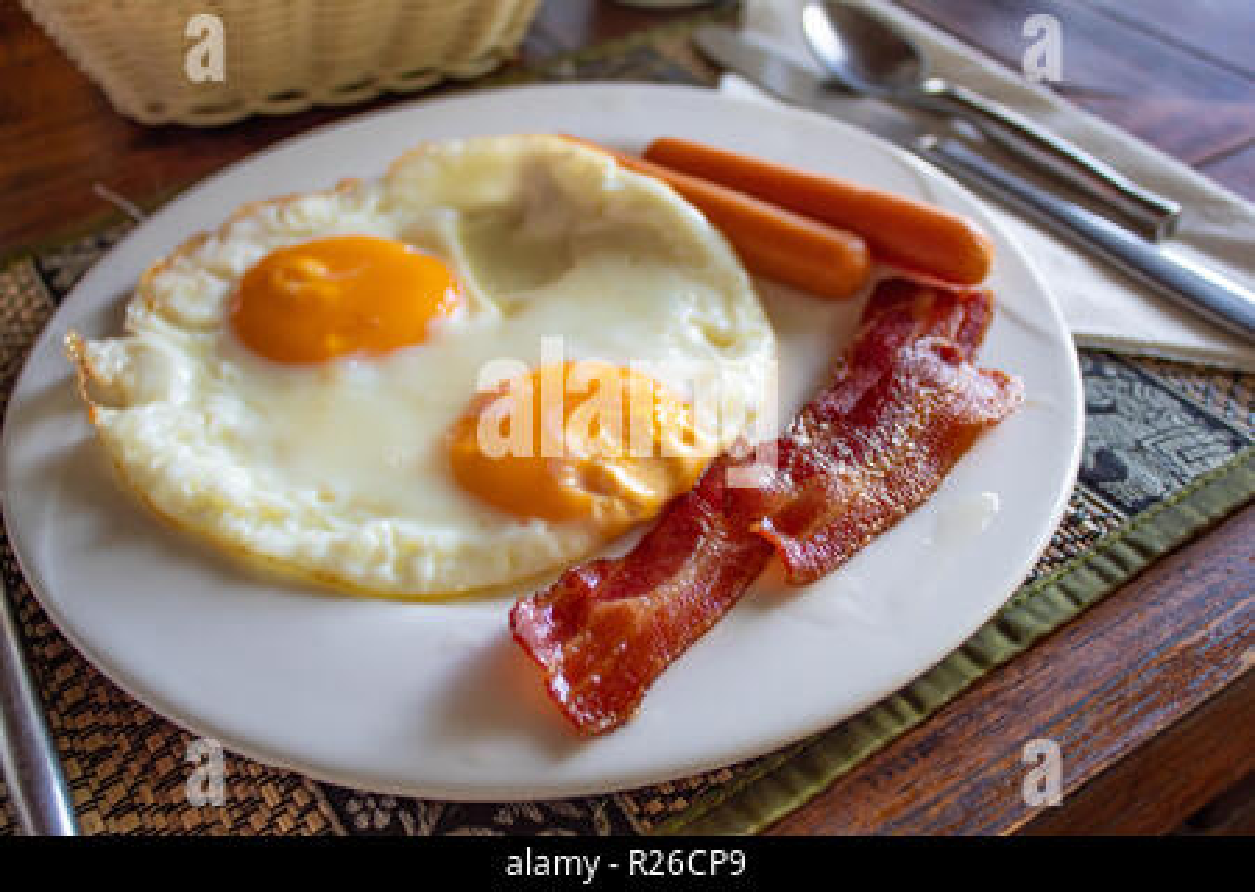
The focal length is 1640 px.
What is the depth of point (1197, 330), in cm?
39.8
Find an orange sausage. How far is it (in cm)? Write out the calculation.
Location: (846, 210)
Opposite edges: (651, 143), (991, 260)
Size in pixels = √((991 - 651)² + (260 - 143)²) = 360 px
Actual size ≈ 8.7 cm
Depth = focal length · actual size / size in pixels = 1640 · 8.7 / 360 = 39.6 cm
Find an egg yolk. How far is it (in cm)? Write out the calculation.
Location: (578, 447)
Opposite edges: (450, 444), (709, 447)
Size in pixels = √((709 - 450)² + (447 - 444)²) = 259 px
Actual size ≈ 5.5 cm
Depth = focal length · actual size / size in pixels = 1640 · 5.5 / 259 = 34.8 cm
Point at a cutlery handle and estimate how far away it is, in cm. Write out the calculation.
Location: (1055, 157)
Opposite edges: (924, 82), (1175, 224)
Size in pixels = √((1175 - 924)² + (224 - 82)²) = 288 px
Actual size ≈ 7.9 cm
Depth = focal length · actual size / size in pixels = 1640 · 7.9 / 288 = 45.0 cm
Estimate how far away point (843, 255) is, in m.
0.393
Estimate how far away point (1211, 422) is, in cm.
37.6
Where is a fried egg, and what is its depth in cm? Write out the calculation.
Location: (436, 369)
Opposite edges: (96, 419), (765, 319)
Size in pixels = √((765 - 96)² + (419 - 319)²) = 676 px
Actual size ≈ 15.3 cm
Depth = focal length · actual size / size in pixels = 1640 · 15.3 / 676 = 37.1 cm
